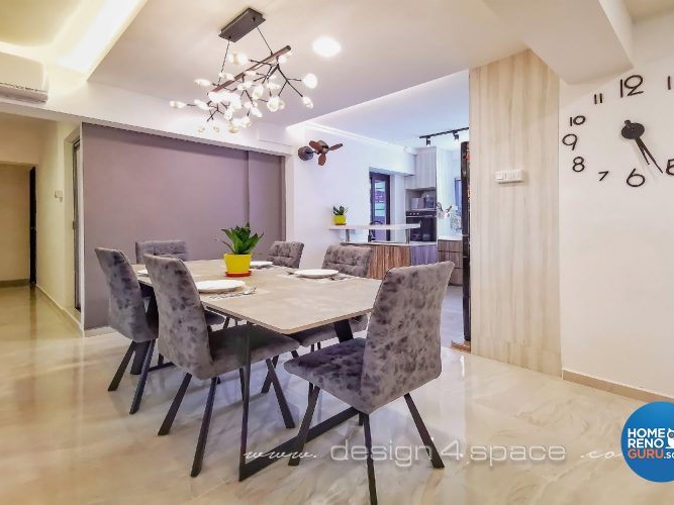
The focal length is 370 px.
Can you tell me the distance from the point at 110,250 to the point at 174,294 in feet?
2.83

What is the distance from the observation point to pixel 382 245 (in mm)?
5415

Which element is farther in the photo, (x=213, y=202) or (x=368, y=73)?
(x=213, y=202)

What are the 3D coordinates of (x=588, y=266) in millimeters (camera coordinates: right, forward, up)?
(1673, 2403, -90)

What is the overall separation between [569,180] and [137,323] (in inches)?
116

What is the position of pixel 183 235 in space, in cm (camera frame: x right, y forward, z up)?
(-177, 429, 19)

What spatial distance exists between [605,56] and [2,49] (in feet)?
14.9

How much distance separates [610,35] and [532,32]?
1.42 feet

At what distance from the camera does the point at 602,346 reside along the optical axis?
2368 millimetres

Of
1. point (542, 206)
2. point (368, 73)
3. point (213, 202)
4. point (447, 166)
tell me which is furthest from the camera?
point (447, 166)

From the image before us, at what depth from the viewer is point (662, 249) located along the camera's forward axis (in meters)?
2.12

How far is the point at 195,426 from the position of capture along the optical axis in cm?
200

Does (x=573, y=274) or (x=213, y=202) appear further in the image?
(x=213, y=202)

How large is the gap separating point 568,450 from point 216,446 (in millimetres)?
1696

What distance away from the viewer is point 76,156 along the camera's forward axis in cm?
436

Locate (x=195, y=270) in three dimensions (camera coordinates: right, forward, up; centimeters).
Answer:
(-103, 271, -13)

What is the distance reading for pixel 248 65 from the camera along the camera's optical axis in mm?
2950

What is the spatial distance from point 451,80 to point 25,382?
4.35 meters

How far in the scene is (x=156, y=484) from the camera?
1556mm

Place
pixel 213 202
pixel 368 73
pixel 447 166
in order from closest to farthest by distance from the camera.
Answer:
pixel 368 73 → pixel 213 202 → pixel 447 166

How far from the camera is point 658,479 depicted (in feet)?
5.02

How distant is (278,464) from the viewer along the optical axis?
1.67 meters

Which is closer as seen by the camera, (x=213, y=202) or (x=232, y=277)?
(x=232, y=277)
